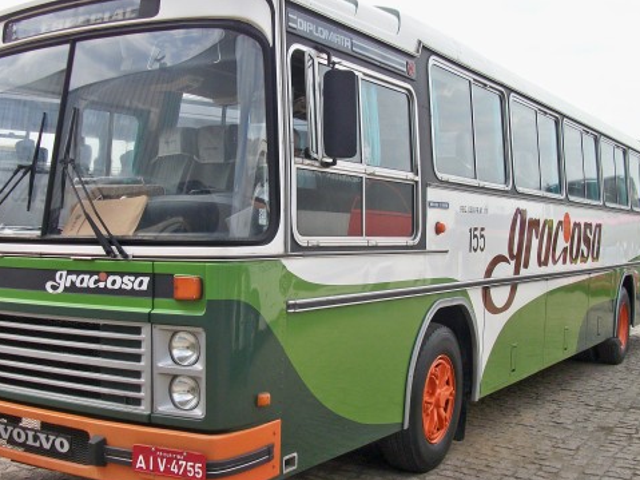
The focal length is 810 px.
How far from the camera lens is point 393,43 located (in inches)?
208

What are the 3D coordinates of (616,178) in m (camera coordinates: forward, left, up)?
(11.04, -4.01, 0.83)

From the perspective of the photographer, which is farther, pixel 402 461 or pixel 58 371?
pixel 402 461

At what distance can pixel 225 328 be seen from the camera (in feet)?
12.2

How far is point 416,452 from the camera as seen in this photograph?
554 centimetres

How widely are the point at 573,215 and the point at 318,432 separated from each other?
546 cm

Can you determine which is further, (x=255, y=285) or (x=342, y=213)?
(x=342, y=213)

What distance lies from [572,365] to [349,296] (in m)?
6.99

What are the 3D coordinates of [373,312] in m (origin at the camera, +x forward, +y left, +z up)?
(4.91, -0.32, -0.44)

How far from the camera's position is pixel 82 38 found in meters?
4.33

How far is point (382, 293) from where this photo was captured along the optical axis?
16.4 feet

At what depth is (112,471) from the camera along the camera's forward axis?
3873 mm

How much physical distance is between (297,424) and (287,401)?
0.17 meters

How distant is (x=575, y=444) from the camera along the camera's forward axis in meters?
6.70

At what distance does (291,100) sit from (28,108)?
5.13 feet

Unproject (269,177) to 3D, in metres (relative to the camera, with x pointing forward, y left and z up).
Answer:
(3.99, 0.25, 0.31)

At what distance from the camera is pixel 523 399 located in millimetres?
8463

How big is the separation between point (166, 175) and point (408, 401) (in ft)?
7.59

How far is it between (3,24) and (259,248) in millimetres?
2233

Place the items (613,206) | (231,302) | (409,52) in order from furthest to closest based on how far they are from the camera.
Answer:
(613,206)
(409,52)
(231,302)

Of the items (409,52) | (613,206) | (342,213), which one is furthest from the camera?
(613,206)

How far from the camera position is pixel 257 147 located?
3.97 m
